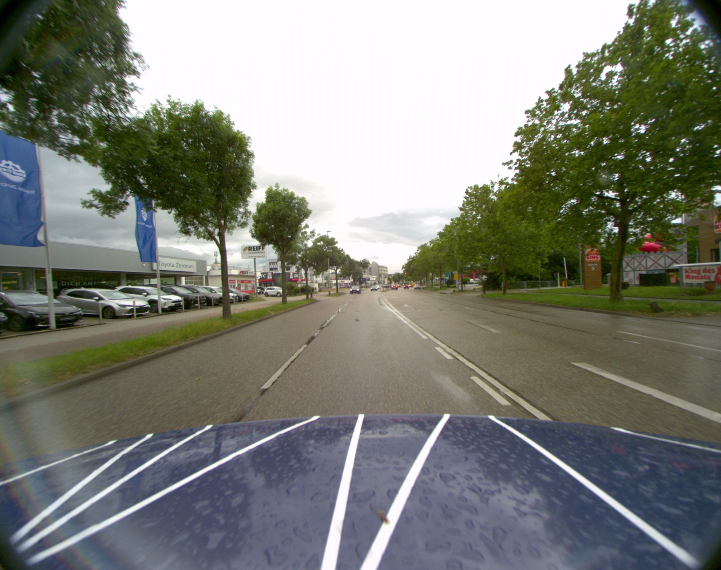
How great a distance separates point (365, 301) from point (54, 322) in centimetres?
1971

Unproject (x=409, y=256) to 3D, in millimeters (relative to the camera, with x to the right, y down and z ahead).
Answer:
(14713, -9613, 78385)

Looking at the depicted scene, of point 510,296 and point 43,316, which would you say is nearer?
point 43,316

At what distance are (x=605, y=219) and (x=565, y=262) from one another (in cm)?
2693

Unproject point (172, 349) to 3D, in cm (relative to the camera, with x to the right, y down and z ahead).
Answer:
(-503, 164, 674)

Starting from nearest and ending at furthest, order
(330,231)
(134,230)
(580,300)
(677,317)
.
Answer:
1. (677,317)
2. (134,230)
3. (580,300)
4. (330,231)

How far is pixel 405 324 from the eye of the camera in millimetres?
10399

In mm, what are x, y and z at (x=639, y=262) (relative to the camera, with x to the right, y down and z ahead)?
(23509, -2180, 21422)

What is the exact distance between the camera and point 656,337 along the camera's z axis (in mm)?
7117

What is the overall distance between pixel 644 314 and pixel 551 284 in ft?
92.8

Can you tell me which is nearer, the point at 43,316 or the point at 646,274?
the point at 43,316

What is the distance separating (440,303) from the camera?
20209 mm

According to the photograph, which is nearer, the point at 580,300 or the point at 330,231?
the point at 580,300

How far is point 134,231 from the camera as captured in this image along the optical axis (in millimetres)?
13068

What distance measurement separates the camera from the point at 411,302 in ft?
73.7

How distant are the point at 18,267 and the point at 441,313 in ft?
71.4

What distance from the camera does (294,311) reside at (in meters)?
17.2

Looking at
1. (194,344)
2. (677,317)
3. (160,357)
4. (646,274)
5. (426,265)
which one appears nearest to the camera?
(160,357)

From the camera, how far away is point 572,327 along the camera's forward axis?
894 cm

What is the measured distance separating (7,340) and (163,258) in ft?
46.2

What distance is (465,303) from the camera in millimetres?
19594

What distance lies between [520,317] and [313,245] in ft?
59.9

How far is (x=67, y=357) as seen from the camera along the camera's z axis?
6.39 metres
